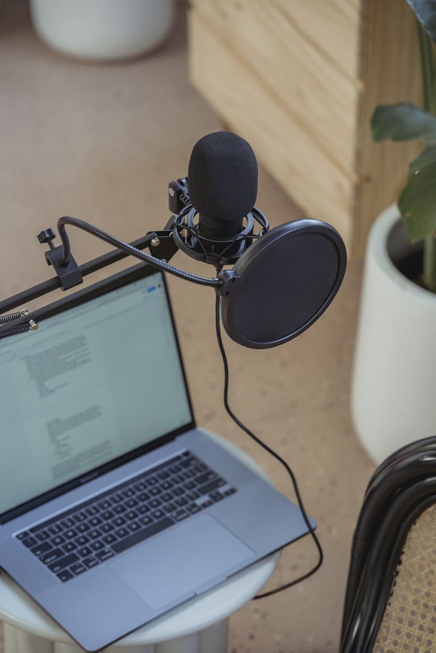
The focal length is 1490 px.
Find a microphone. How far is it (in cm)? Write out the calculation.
Pixel: (221, 185)
Edges: (219, 242), (224, 131)
Size in the image = √((224 - 219)² + (242 - 131)²) = 111 px
True size ≈ 10.6 cm
Depth = focal length · true size / size in the image = 1490 · 10.6 / 111 = 142.3 cm
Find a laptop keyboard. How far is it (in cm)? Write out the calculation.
Pixel: (125, 516)
Edges: (34, 555), (217, 475)
Size in the image = √((217 - 34)² + (555 - 475)²) = 200 px
True size ≈ 25.5 cm
Depth = focal length · true size / size in the image = 1490 · 25.5 / 200 = 190.0 cm
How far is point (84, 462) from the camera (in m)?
1.926
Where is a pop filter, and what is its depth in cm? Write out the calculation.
Pixel: (281, 283)
Edges: (231, 337), (335, 230)
Size in the image = √((335 - 231)² + (337 - 230)²) = 149 px
True size ≈ 14.4 cm
Depth = focal length · true size / size in the image = 1490 · 14.4 / 149 = 144.0 cm
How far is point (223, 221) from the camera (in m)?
1.441
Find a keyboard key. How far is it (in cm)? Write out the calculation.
Pixel: (142, 535)
Edges: (113, 550), (172, 520)
Size in the image = √((172 - 113)² + (550 - 520)²) = 66 px
True size ≈ 8.3 cm
Depth = focal length · true size / size in the image = 1490 · 8.3 / 66 = 187.4 cm
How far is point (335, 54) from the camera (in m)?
2.764
